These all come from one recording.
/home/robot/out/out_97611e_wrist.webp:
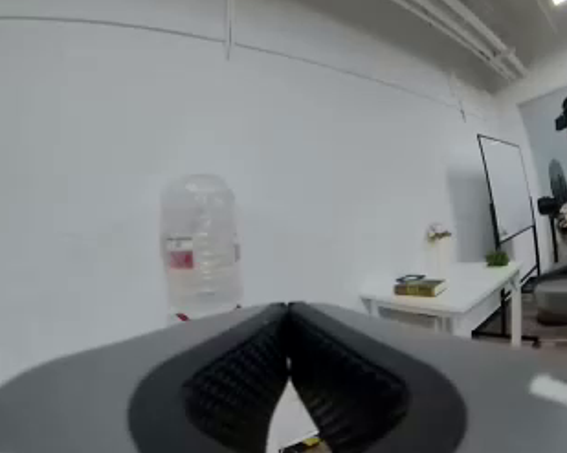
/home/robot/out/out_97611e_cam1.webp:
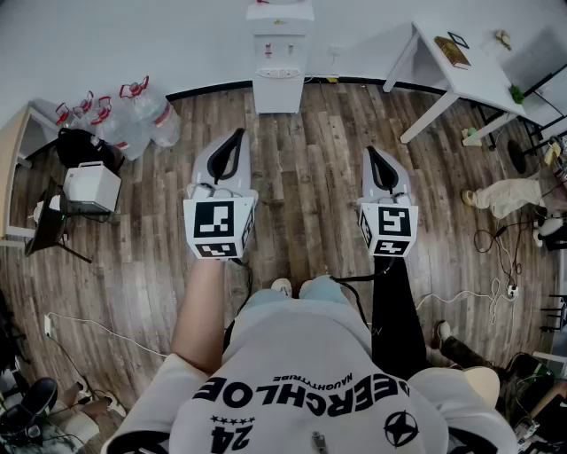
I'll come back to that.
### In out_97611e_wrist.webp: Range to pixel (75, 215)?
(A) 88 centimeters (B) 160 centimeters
(A)

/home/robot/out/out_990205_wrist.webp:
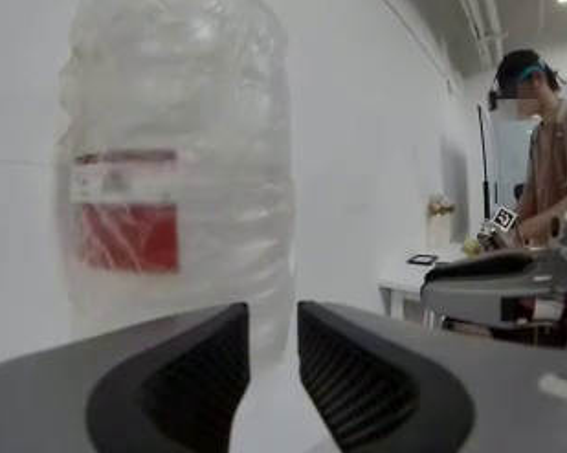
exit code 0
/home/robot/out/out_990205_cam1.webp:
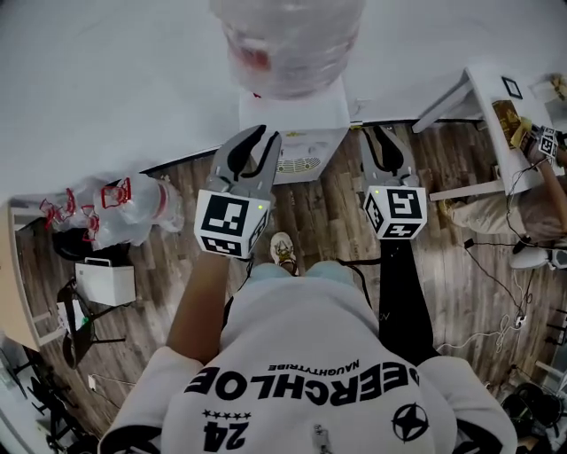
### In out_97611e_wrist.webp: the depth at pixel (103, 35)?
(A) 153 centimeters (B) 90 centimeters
(B)

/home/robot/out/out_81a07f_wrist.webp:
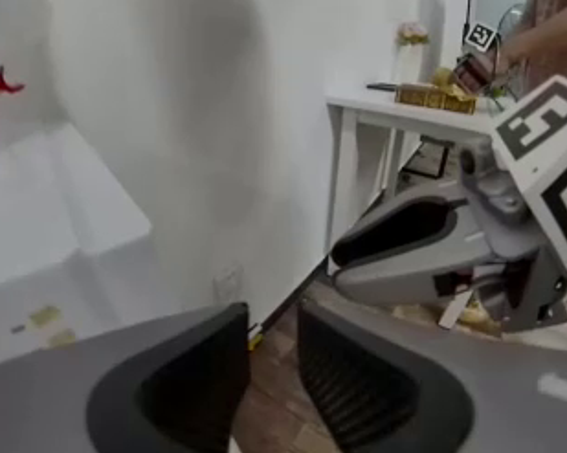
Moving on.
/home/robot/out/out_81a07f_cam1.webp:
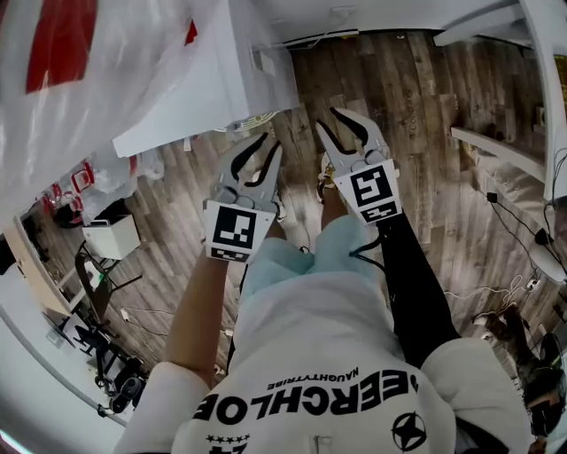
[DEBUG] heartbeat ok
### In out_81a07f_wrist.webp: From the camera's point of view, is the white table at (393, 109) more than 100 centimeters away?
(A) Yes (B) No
(B)

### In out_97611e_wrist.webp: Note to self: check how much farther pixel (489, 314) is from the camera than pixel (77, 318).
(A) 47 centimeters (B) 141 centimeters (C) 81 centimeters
(B)

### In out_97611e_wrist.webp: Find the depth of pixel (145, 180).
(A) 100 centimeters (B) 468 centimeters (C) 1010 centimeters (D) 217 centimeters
(A)

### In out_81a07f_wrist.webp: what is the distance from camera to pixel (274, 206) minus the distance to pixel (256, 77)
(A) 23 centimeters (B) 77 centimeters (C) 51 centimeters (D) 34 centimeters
(A)

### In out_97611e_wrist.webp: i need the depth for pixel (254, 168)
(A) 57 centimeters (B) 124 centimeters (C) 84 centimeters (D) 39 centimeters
(B)

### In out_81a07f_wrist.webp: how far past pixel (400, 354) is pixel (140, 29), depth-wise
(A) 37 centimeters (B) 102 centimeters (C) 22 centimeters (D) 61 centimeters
(C)

